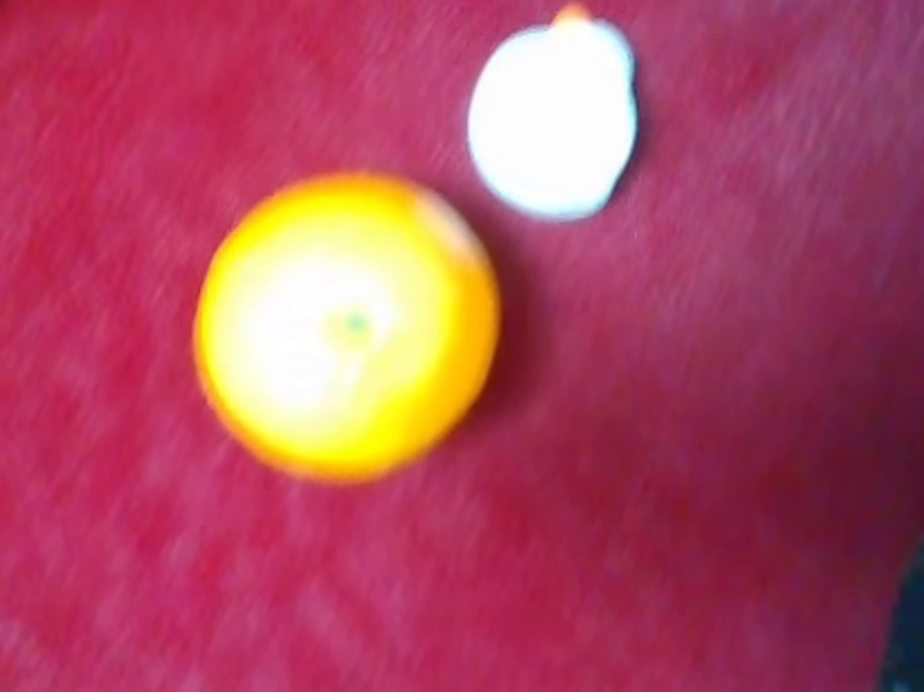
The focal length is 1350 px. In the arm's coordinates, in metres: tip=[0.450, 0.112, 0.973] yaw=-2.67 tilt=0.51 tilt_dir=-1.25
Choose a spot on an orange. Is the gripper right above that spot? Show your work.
Orange: pixel (346, 328)
Going straight down, the gripper lands at: (220, 513)
Gap right in the picture ≈ 0.025 m
Gap up in the picture ≈ 0.045 m
Picture right, in the arm's axes = (cos(yaw), sin(yaw)) = (cos(-2.67), sin(-2.67)) = (-0.891, -0.454)
Picture up, in the arm's axes = (-sin(yaw), cos(yaw)) = (0.454, -0.891)
Move = gap right × picture right + gap up × picture up = 0.025 × (-0.891, -0.454) + 0.045 × (0.454, -0.891) = (-0.002, -0.051) m
New position = tip + move = (0.450, 0.112) + (-0.002, -0.051) = (0.448, 0.061) m
Distance to move = √((-0.002)² + (-0.051)²) = 0.051 m
Lined up (within 0.02 m)? 0.051 ≥ 0.02, so no
